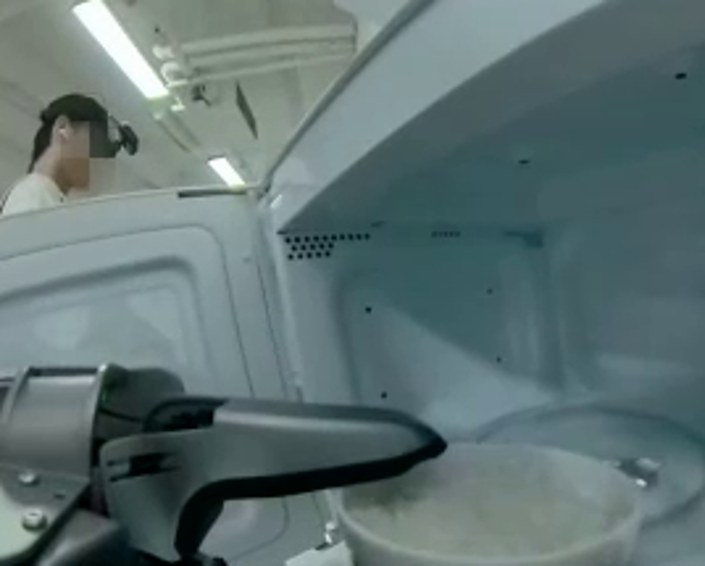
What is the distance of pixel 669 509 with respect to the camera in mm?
130

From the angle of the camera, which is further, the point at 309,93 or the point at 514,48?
the point at 309,93

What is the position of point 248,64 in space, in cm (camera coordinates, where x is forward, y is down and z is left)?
(266.8, -143.2, 72.4)

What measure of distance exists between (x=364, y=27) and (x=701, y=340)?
243.5cm

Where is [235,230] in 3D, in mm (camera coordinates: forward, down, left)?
(242, -31, 67)

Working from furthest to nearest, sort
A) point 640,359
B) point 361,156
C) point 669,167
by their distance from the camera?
1. point 640,359
2. point 669,167
3. point 361,156

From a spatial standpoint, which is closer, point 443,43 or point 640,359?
point 443,43

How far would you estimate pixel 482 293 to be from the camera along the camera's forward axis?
327mm

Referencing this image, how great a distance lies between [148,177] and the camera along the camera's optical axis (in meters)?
4.324

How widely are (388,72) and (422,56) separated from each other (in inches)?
0.68

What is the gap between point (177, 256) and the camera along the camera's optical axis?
227mm

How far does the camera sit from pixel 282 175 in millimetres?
220

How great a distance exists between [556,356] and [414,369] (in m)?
0.155

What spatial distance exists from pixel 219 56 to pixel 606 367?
9.631ft

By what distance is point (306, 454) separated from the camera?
0.112 meters

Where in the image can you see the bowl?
(493, 540)

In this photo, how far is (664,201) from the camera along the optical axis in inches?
9.64

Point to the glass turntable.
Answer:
(651, 464)

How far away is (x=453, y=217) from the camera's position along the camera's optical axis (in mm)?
288
